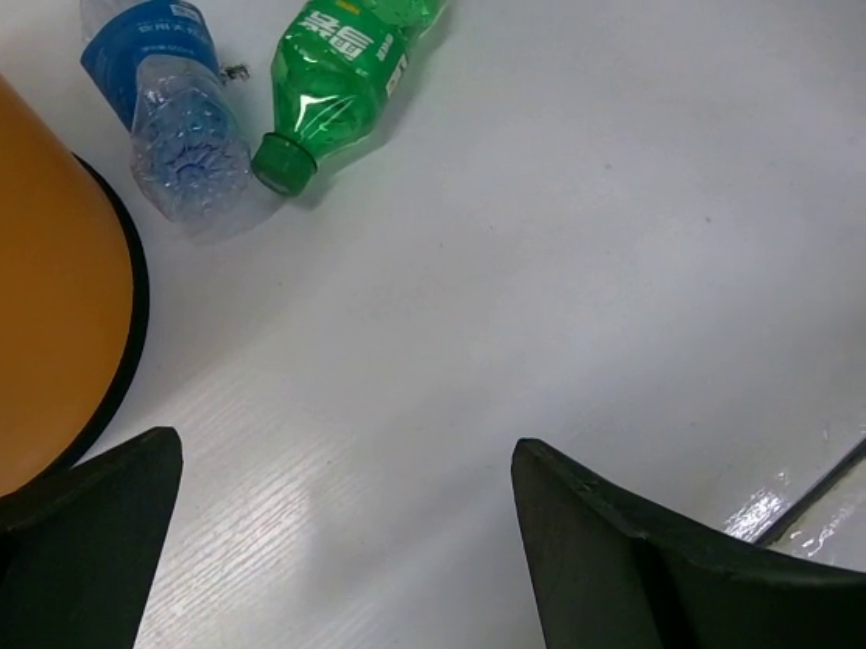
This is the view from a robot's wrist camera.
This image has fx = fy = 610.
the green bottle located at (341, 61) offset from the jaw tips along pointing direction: 24 centimeters
